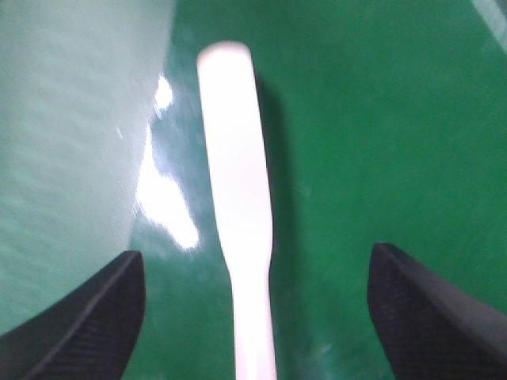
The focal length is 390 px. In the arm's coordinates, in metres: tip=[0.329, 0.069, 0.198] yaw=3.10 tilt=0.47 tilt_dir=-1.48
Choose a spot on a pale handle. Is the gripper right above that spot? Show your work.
Pale handle: at (254, 348)
Spot straight below the gripper: (263, 242)
Offset right in the picture ~ -0.004 m
Offset up in the picture ~ -0.062 m
Picture right, in the arm's axes = (cos(yaw), sin(yaw)) = (cos(3.10), sin(3.10)) = (-0.999, 0.042)
Picture up, in the arm's axes = (-sin(yaw), cos(yaw)) = (-0.042, -0.999)
Move = offset right * picture right + offset up * picture up = -0.004 * (-0.999, 0.042) + (-0.062) * (-0.042, -0.999) = (0.007, 0.062) m
Goal = tip + move = (0.329, 0.069) + (0.007, 0.062) = (0.336, 0.131) m
Distance to move = sqrt(0.007**2 + 0.062**2) = 0.062 m
Lined up (within 0.02 m)? 0.062 >= 0.02, so no
